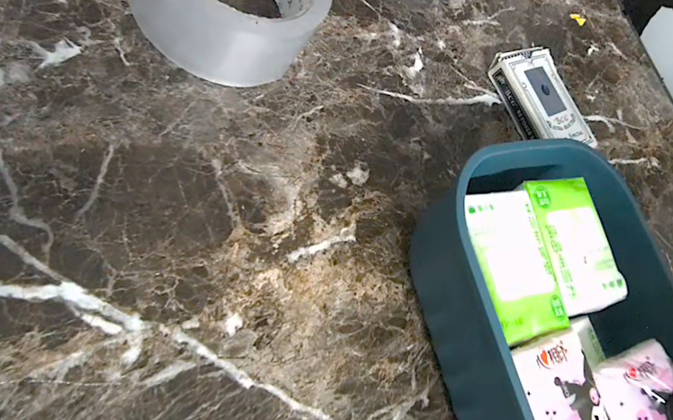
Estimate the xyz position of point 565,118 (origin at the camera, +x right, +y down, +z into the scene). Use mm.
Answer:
(188, -70, 425)

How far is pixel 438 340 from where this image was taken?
0.301m

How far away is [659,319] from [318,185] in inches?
9.23

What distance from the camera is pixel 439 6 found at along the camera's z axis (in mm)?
433

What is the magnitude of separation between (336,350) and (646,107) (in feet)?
1.480

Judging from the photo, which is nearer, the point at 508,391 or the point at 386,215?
the point at 508,391

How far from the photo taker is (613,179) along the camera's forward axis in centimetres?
34.7

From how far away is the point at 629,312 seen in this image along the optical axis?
1.156 feet

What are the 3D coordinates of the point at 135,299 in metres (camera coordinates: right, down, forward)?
(-0.081, 0.034, 0.256)

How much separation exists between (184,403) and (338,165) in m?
0.141

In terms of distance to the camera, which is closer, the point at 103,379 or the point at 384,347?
the point at 103,379

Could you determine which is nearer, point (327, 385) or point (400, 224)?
point (327, 385)

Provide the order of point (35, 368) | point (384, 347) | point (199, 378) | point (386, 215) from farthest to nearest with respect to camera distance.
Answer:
point (386, 215) > point (384, 347) > point (199, 378) > point (35, 368)

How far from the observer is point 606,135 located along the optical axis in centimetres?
48.5

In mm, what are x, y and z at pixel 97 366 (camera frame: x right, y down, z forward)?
(-89, 55, 242)

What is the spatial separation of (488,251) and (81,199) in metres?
0.185

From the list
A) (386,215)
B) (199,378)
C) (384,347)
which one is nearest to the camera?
(199,378)

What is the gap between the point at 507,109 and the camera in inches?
16.64

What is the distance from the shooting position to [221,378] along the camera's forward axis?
26.0 cm

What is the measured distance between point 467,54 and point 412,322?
0.713 ft

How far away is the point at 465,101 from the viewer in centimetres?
40.4

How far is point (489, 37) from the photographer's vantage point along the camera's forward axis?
45.0cm

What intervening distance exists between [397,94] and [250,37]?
4.83 inches
